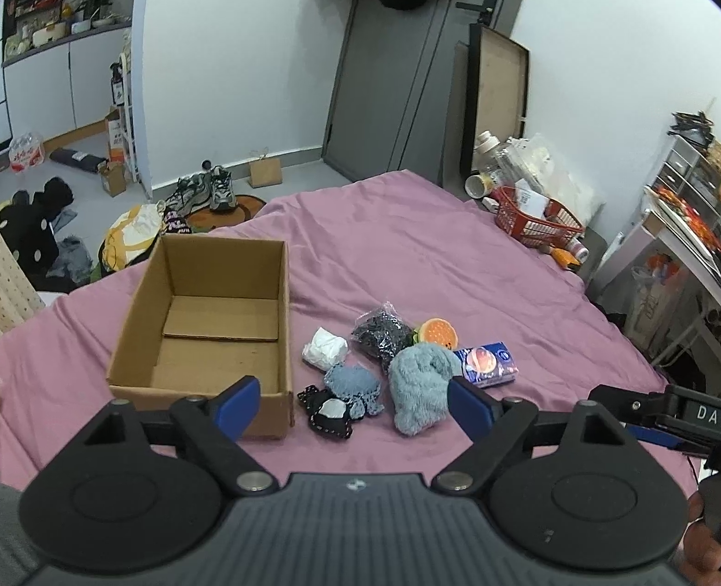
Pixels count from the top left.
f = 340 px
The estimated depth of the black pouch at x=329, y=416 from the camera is 297mm.
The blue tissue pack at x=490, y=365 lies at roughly 360mm from the camera.
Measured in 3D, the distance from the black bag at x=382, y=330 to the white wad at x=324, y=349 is 71mm.
